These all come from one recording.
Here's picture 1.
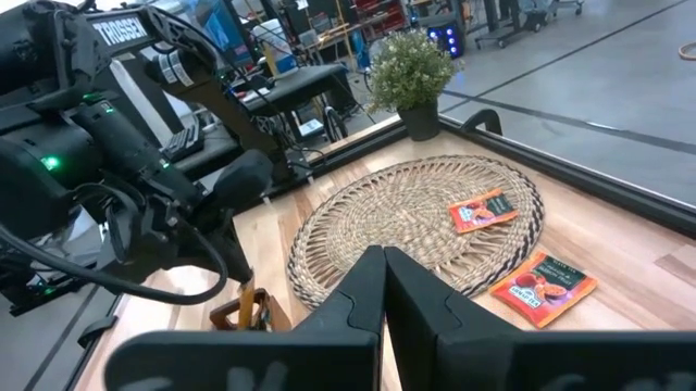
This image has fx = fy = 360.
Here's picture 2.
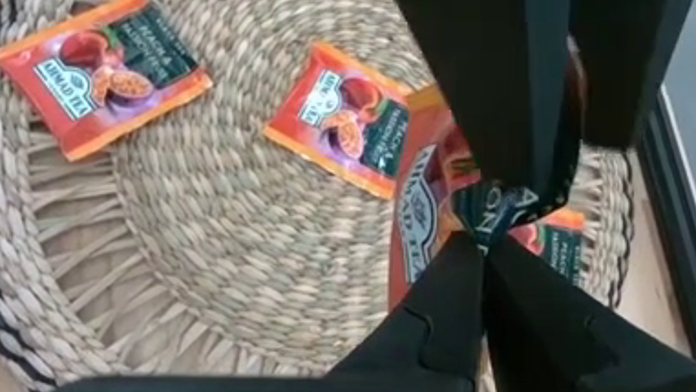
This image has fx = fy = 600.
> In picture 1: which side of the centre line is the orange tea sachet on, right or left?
right
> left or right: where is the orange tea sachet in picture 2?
left
